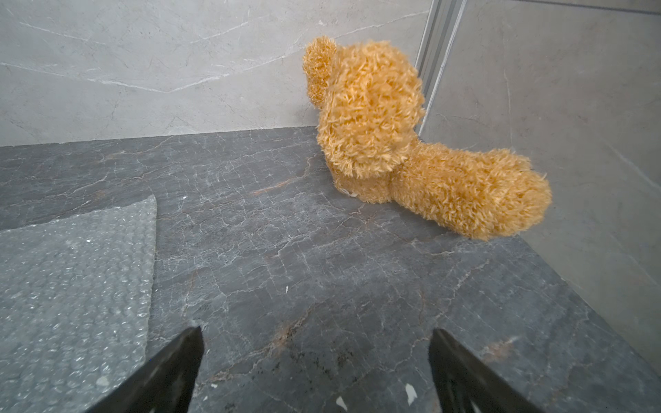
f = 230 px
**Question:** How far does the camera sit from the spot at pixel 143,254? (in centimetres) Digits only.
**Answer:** 22.4

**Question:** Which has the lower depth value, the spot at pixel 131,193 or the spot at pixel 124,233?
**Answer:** spot at pixel 124,233

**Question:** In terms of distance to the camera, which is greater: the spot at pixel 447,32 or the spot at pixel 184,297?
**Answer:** spot at pixel 447,32

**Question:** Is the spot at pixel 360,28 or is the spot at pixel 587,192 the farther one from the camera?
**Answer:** spot at pixel 360,28

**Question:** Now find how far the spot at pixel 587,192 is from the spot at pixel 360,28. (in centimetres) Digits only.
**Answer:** 35.7

